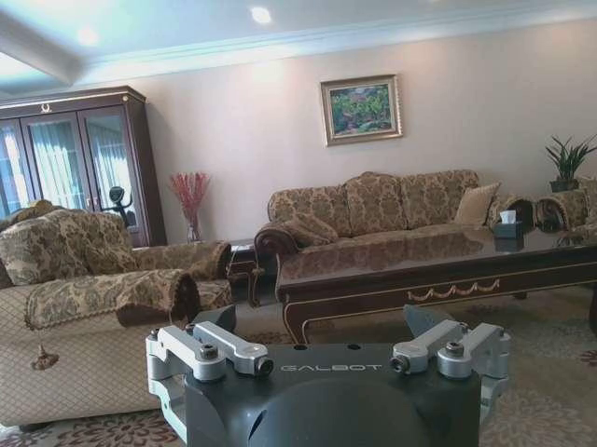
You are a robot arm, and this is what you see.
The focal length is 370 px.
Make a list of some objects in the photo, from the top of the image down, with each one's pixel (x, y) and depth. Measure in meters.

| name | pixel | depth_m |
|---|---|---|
| framed painting | [363, 109] | 3.753 |
| dark wooden cabinet | [69, 151] | 3.397 |
| green potted plant | [567, 156] | 3.646 |
| red dried flower bouquet | [190, 188] | 3.711 |
| beige throw pillow | [474, 206] | 3.218 |
| floral sofa | [371, 214] | 3.532 |
| beige throw pillow | [307, 230] | 3.078 |
| black tissue box | [509, 231] | 2.095 |
| glass vase | [194, 235] | 3.637 |
| wooden side table | [244, 264] | 3.066 |
| floral sofa | [79, 305] | 1.436 |
| patterned rug | [550, 400] | 1.424 |

